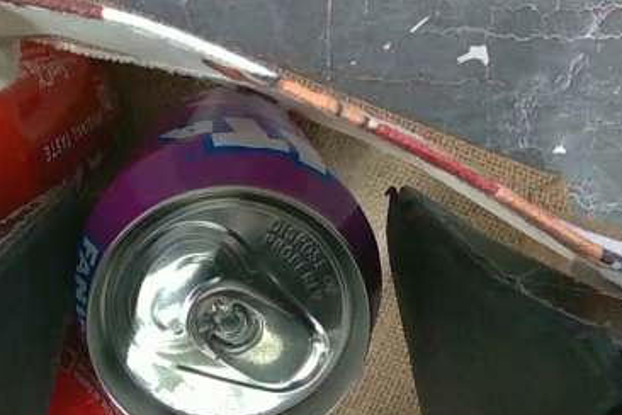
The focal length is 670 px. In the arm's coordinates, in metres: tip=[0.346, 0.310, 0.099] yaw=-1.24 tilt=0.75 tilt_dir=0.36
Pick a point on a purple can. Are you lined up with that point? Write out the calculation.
Purple can: at (231, 313)
Spot straight below the gripper: (231, 211)
Gap right in the image ≈ 0.001 m
Gap up in the image ≈ -0.011 m
Image right, in the arm's axes = (cos(yaw), sin(yaw)) = (cos(-1.24), sin(-1.24)) = (0.325, -0.946)
Image up, in the arm's axes = (-sin(yaw), cos(yaw)) = (0.946, 0.325)
Move = gap right × image right + gap up × image up = 0.001 × (0.325, -0.946) + (-0.011) × (0.946, 0.325) = (-0.010, -0.005) m
Goal = tip + move = (0.346, 0.310) + (-0.010, -0.005) = (0.336, 0.305) m
Length of the move = √((-0.010)² + (-0.005)²) = 0.011 m
Lined up (within 0.02 m)? 0.011 < 0.02, so yes
